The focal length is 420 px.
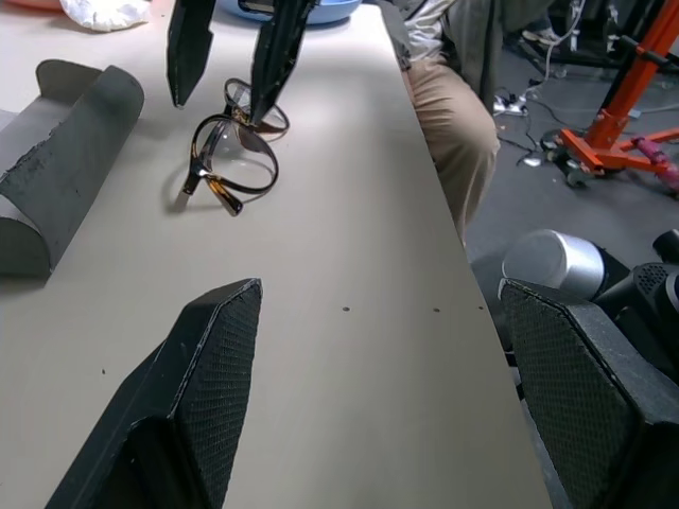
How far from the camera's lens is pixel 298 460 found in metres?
0.115

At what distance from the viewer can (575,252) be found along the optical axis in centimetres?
35.7

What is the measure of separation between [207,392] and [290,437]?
0.060 m

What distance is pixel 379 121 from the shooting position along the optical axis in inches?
11.49

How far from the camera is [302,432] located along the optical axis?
0.121 metres

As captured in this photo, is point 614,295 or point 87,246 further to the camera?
point 614,295

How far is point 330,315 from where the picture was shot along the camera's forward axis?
0.515 ft

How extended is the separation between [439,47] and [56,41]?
1007 millimetres

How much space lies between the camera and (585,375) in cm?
6.8

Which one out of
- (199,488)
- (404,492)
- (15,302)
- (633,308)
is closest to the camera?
(199,488)

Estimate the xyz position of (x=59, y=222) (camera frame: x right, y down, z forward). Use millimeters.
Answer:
(-113, -14, 169)

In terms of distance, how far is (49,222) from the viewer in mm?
163

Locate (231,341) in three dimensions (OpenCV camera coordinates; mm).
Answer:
(-21, 17, 83)

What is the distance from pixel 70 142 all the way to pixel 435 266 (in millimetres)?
172

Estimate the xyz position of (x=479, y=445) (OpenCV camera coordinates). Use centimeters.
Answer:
(4.2, 5.7, 12.4)

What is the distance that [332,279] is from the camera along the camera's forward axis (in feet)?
0.563

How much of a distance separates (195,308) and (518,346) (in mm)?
69

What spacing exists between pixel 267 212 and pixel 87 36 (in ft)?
1.030

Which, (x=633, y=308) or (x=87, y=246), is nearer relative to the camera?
(x=87, y=246)

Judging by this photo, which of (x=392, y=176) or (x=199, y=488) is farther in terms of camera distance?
(x=392, y=176)

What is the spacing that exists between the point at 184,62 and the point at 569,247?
0.328 m

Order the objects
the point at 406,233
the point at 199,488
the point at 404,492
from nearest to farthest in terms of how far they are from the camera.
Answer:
the point at 199,488, the point at 404,492, the point at 406,233

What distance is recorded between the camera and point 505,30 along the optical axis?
3.467 feet
